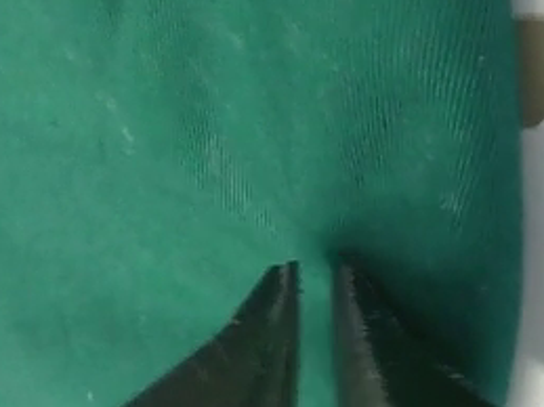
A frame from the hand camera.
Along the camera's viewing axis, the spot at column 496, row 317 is 12.8 cm out.
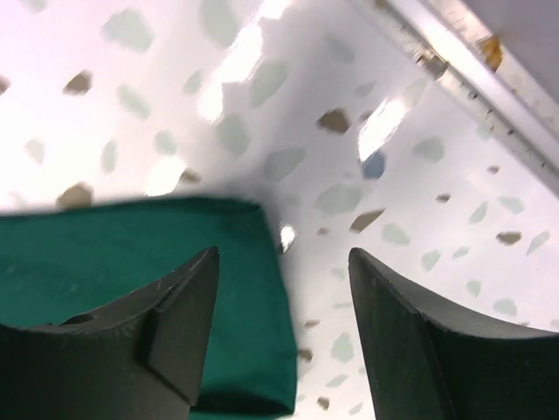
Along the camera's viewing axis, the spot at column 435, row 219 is 17.1 cm out.
